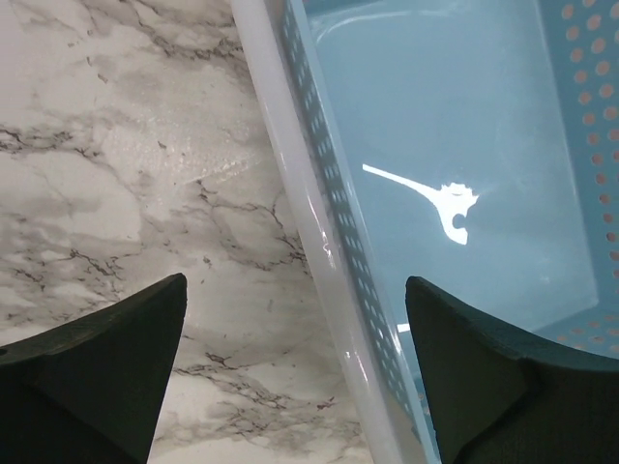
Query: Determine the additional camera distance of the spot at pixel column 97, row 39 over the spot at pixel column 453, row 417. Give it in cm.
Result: It's 13.7 cm farther away.
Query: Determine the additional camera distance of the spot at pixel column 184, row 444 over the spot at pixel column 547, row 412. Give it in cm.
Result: It's 20.5 cm farther away.
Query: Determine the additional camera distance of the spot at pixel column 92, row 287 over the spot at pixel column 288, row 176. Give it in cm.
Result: It's 8.4 cm farther away.
